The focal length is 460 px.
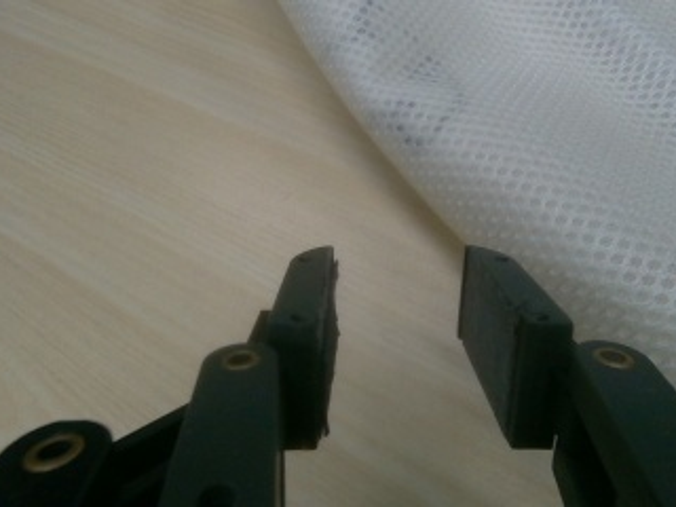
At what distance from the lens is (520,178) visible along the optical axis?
5.46 inches

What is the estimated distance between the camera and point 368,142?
0.17 m

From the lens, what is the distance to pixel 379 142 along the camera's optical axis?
161 millimetres

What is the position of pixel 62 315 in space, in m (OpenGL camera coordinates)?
(-0.098, -0.022, -0.166)

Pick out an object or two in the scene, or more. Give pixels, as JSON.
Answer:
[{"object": "mesh cloth", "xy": [607, 159]}]

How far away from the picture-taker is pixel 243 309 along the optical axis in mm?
154

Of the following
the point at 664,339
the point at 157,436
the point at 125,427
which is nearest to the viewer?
the point at 157,436

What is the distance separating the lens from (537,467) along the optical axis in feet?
0.41

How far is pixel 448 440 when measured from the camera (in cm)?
13.1

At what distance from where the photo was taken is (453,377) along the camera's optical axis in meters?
0.14

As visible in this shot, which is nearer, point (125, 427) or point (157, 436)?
point (157, 436)

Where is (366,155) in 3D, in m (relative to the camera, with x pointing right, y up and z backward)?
(0.011, 0.036, -0.166)

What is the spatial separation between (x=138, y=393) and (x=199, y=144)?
92mm

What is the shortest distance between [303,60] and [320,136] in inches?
1.57

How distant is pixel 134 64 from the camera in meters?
0.20

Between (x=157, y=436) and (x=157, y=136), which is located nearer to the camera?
(x=157, y=436)

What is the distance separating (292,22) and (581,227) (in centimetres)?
13.6

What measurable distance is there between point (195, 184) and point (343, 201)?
2.22 inches
